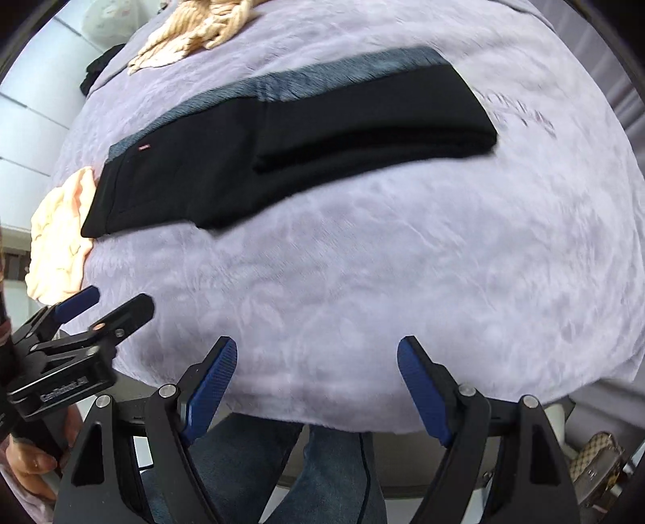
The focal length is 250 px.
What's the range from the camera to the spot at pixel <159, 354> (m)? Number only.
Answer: 0.241
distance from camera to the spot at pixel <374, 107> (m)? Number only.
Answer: 0.186
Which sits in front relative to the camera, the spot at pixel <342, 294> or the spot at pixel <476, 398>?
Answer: spot at pixel <476, 398>
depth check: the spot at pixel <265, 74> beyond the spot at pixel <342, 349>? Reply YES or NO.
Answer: YES.
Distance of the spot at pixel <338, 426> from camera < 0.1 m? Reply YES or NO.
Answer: NO.
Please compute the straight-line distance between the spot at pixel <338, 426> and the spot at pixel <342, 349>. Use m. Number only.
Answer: 0.081
